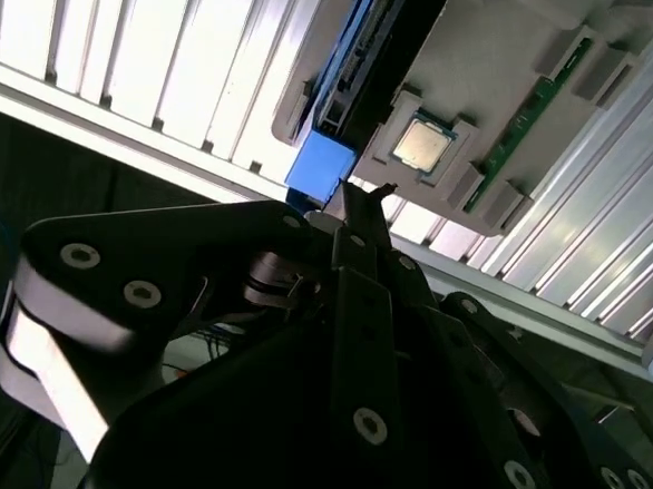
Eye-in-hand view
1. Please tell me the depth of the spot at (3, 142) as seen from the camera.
1168 mm.
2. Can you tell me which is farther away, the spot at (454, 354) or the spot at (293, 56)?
The spot at (293, 56).
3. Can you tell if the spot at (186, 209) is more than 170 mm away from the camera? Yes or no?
No.
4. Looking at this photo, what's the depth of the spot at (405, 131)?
313 mm.
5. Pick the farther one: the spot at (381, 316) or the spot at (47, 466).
The spot at (47, 466).
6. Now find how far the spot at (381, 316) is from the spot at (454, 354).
16 mm.
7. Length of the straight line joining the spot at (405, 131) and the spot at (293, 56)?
94 mm.
